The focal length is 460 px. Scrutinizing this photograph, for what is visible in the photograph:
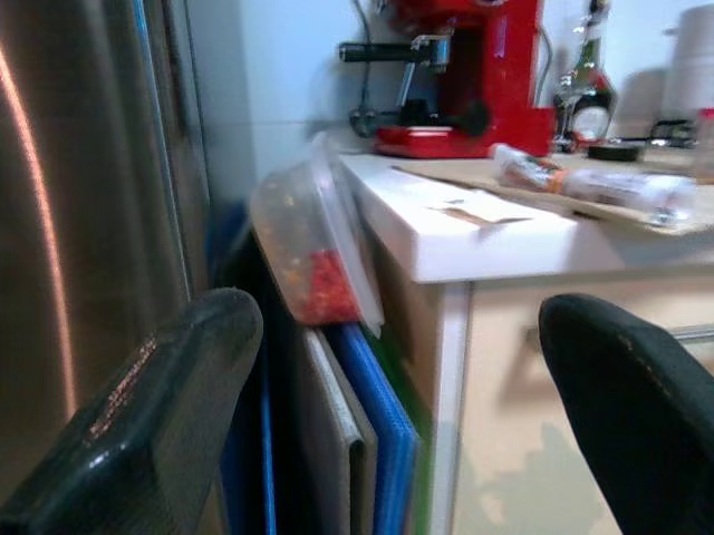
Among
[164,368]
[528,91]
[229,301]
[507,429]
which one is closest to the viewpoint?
[164,368]

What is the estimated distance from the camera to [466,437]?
14.84 inches

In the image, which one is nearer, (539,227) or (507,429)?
(539,227)

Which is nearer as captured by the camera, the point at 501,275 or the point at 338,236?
the point at 501,275

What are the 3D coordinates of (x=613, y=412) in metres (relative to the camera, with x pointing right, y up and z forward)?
(0.043, -0.025, 0.076)

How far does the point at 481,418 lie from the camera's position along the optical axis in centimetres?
37.2

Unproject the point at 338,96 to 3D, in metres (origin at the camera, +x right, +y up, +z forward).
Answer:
(-0.037, 0.312, 0.821)

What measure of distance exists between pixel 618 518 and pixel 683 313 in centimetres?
36.1

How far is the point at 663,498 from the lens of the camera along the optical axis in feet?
0.215

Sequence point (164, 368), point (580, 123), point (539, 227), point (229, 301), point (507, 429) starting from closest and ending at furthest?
1. point (164, 368)
2. point (229, 301)
3. point (539, 227)
4. point (507, 429)
5. point (580, 123)

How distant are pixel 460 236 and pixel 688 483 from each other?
0.245 m

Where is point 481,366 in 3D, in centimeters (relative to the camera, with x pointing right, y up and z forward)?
(9.5, -7.6, 35.2)

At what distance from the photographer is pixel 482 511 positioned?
413mm

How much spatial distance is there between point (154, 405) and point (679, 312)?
0.415 metres

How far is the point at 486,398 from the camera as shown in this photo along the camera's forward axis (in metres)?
0.365

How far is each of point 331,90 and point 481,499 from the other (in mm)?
689

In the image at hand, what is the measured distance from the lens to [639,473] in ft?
0.230

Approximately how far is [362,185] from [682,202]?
25.4 centimetres

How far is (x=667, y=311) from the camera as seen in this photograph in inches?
14.11

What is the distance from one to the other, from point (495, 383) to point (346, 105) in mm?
621

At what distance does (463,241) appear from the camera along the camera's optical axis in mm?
301

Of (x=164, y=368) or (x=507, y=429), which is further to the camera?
(x=507, y=429)

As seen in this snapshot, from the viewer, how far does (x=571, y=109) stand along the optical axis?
78.1 cm
